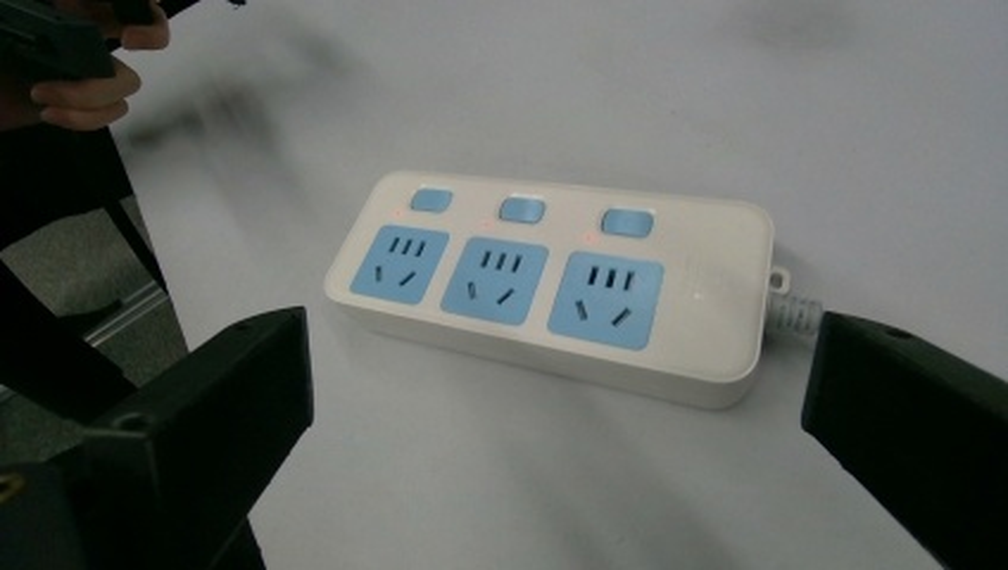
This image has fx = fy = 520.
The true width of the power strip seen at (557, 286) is 0.074 meters.
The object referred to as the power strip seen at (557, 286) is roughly 0.165 meters long.
